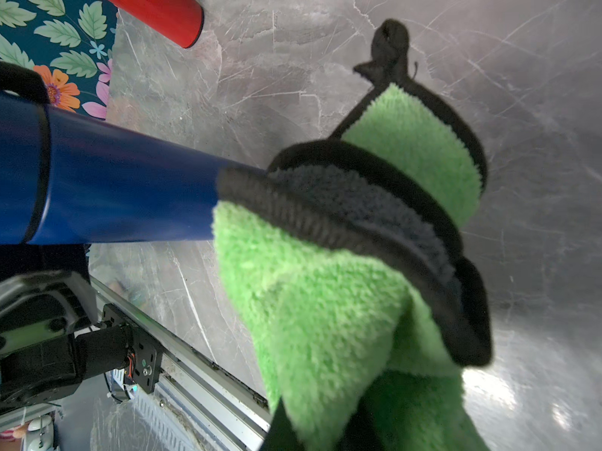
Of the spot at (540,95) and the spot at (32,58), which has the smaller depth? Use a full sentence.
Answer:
Of the spot at (540,95) and the spot at (32,58), nearest the camera position is the spot at (540,95).
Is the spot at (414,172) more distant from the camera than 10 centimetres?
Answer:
No.
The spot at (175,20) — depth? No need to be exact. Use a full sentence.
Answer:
The range from the camera to the spot at (175,20) is 36 centimetres.
